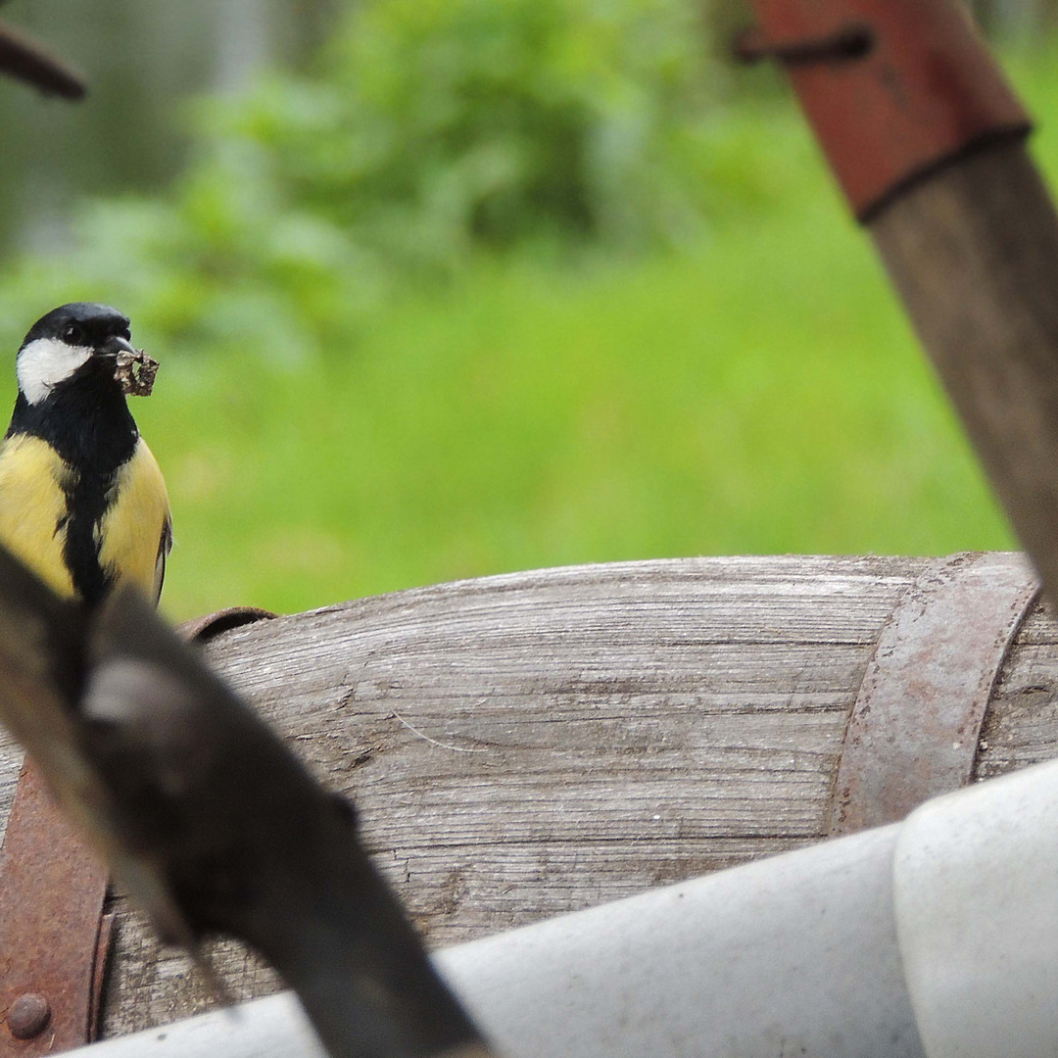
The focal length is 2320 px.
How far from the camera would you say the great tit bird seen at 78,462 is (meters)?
0.702

